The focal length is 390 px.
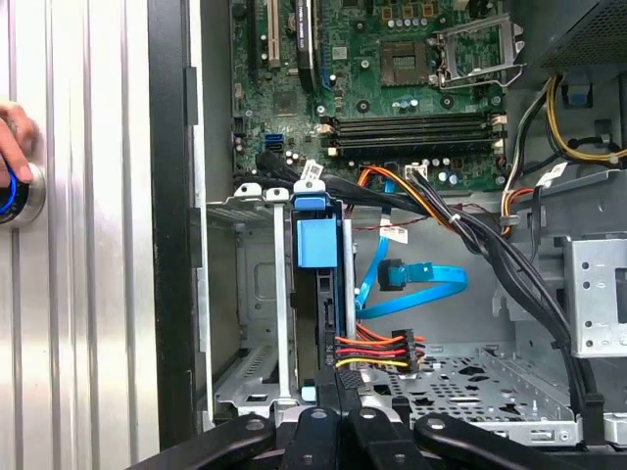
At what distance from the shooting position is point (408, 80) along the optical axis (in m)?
0.348

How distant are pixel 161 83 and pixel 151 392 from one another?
0.301 meters

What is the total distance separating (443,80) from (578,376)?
0.255m

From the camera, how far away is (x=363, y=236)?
360 millimetres

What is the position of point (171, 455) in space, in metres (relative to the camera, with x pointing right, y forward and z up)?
(-0.033, 0.092, -0.052)

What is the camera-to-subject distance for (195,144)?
20.6cm

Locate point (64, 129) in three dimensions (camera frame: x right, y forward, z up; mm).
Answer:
(-249, 388, 111)

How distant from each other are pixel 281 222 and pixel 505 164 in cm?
22.7

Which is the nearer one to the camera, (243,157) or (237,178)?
(237,178)

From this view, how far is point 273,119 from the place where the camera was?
0.356 meters

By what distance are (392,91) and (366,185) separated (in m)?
0.102

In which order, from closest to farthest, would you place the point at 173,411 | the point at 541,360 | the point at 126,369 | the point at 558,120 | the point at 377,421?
the point at 377,421 < the point at 173,411 < the point at 541,360 < the point at 558,120 < the point at 126,369

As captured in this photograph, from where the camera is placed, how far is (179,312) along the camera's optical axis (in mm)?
199

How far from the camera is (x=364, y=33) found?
13.91 inches

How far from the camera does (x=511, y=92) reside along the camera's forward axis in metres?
0.353

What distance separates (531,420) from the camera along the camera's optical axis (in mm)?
217

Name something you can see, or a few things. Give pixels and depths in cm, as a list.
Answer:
- blue-ringed button (18,191): 36.4 cm
- low grey perforated cage (480,388): 27.2 cm

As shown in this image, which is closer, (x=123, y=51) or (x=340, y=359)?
(x=340, y=359)
